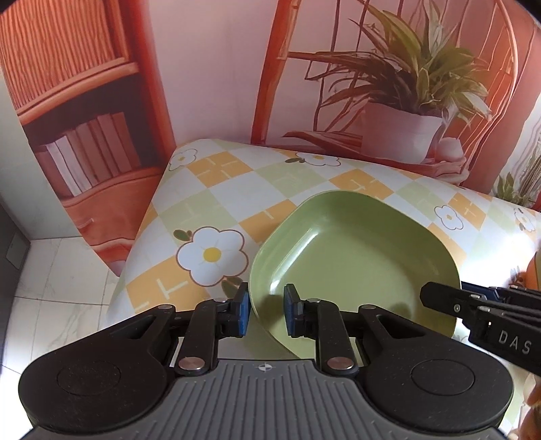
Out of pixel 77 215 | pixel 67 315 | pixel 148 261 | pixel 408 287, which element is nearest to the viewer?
pixel 408 287

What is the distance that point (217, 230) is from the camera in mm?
221

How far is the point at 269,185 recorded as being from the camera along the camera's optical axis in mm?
262

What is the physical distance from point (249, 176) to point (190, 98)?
13.2 cm

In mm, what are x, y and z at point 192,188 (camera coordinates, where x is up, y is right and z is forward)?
(42, -76, 256)

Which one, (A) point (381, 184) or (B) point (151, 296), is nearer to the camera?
(B) point (151, 296)

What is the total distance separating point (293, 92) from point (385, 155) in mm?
165

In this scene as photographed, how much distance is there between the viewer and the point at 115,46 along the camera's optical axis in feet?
0.640

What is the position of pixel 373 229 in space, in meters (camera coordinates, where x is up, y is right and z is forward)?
(-0.001, 0.091, 0.201)

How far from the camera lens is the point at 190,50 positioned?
223mm

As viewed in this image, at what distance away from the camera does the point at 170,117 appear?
11.85 inches

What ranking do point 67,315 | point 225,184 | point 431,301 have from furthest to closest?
point 67,315 → point 225,184 → point 431,301

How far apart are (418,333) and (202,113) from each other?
0.325 m

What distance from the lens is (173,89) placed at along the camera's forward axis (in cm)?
26.6

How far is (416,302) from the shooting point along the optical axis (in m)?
0.168

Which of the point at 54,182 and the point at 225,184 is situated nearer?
the point at 225,184

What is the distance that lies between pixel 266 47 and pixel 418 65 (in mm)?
190

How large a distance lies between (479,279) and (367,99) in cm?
25.2

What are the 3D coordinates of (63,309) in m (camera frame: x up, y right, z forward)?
(-0.282, -0.707, 0.639)

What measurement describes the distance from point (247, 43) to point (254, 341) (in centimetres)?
28.3

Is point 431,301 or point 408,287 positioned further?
point 408,287

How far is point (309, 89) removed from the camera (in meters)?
0.270

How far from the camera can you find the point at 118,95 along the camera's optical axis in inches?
9.73
